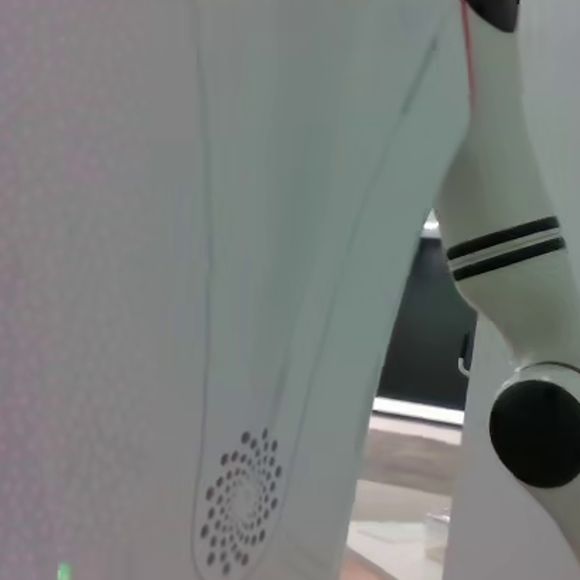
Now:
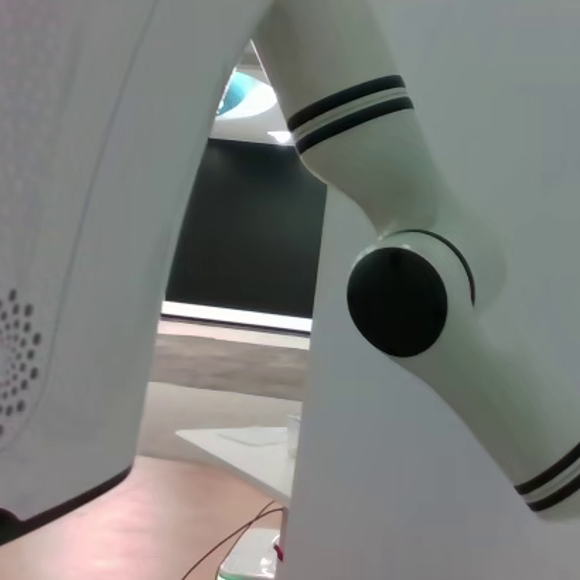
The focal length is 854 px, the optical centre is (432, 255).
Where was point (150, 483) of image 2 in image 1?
hidden
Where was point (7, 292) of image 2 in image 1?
[261, 431]
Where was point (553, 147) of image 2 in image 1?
out of view
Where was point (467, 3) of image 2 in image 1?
out of view
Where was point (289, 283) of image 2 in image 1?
[418, 371]
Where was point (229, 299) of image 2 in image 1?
hidden
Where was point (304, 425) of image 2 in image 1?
[455, 532]
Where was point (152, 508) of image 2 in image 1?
out of view
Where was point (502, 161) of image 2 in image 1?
out of view
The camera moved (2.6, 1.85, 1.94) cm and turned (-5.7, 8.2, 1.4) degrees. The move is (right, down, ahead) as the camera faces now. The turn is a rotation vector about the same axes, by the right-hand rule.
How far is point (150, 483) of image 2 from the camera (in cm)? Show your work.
Match in image 1: hidden, so can't triangulate
Estimated depth ≈ 219.6 cm
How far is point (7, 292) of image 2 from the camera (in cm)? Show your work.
Match in image 1: (261, 431)
Lens distortion: too large to triangulate
Estimated depth ≈ 22.5 cm
